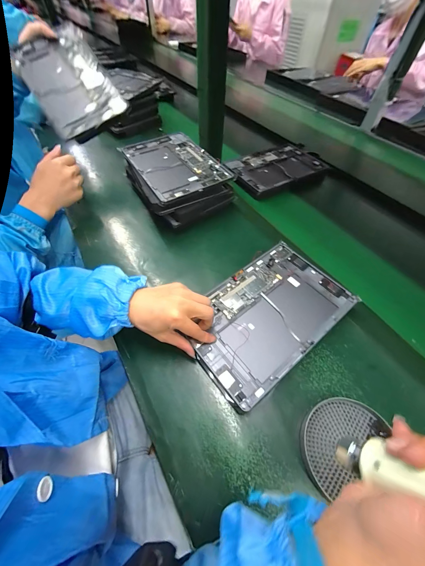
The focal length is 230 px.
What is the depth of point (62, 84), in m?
0.52
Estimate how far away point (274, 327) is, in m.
0.35
